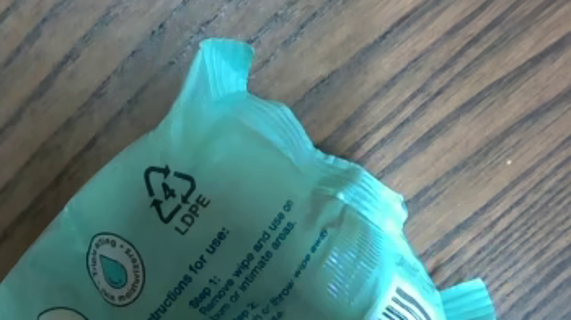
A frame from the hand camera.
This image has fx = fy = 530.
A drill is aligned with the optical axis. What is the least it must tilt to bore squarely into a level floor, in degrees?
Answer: 7 deg
